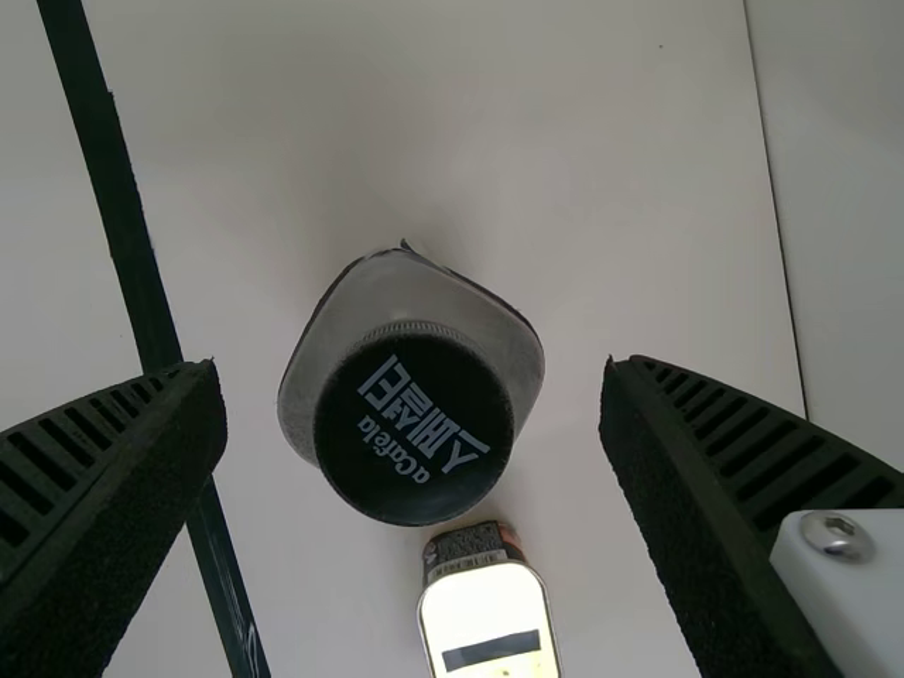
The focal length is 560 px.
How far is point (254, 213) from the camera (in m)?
0.258
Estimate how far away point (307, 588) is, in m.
0.277
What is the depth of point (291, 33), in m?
0.251
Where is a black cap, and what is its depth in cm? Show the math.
Location: (413, 417)
Opposite edges: (343, 497), (482, 359)
Span in pixels = √((482 − 343)² + (497 − 359)²) = 196 px
Actual span ≈ 3.8 cm
Depth = focal length × actual span / span in pixels = 560 × 3.8 / 196 = 10.9 cm
